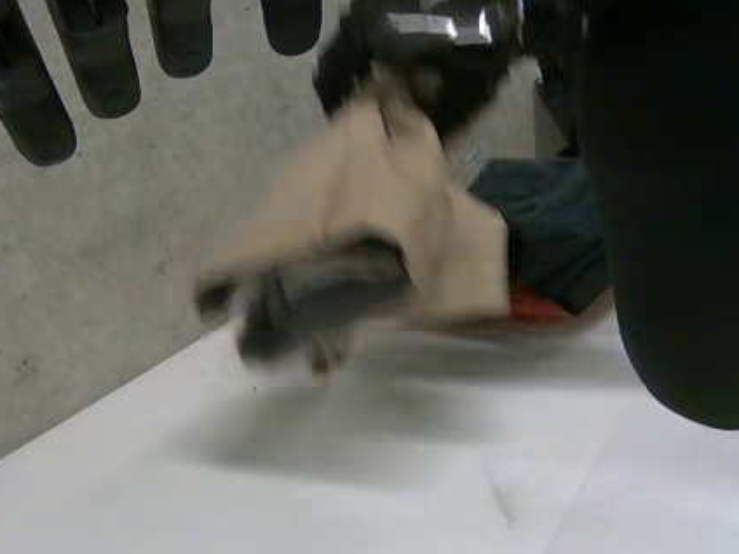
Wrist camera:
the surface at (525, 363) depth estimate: 58.8 cm
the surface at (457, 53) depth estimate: 43.1 cm
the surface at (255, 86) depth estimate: 95.8 cm
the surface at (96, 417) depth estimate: 69.9 cm
